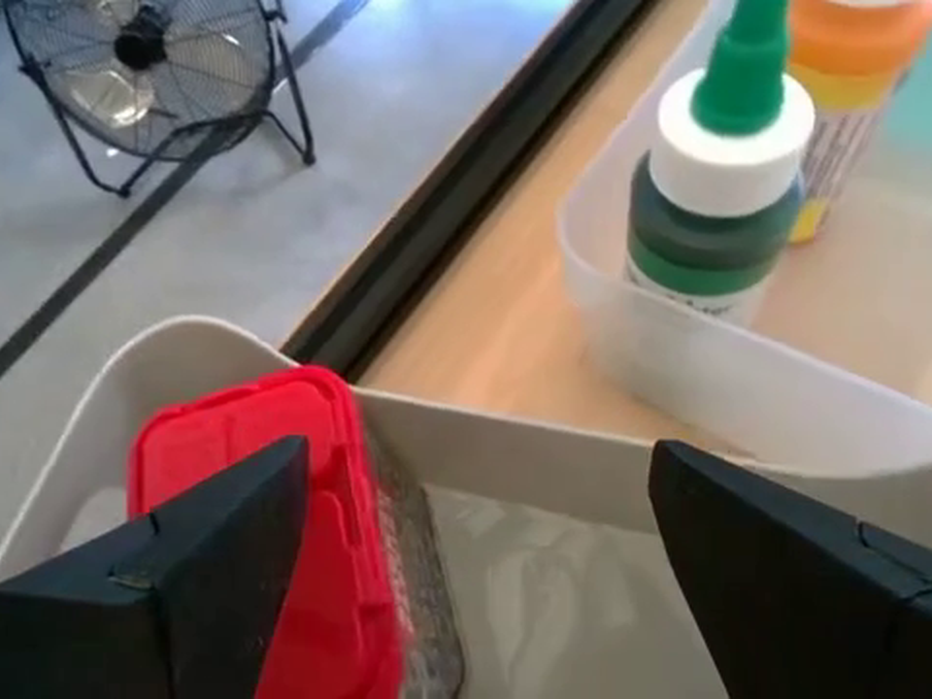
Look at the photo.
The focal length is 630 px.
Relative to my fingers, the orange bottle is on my right.
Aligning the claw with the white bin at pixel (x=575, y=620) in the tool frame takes 3.2 cm to the right and 6.9 cm down.
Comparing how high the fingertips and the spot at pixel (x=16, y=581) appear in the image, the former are higher.
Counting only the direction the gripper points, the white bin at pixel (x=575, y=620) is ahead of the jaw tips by 3.7 cm.
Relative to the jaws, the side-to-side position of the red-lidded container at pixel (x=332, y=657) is 2.4 cm to the left.
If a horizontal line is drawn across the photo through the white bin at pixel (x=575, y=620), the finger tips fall above it.
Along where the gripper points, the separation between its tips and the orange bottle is 6.3 cm.
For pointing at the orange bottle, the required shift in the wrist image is up.
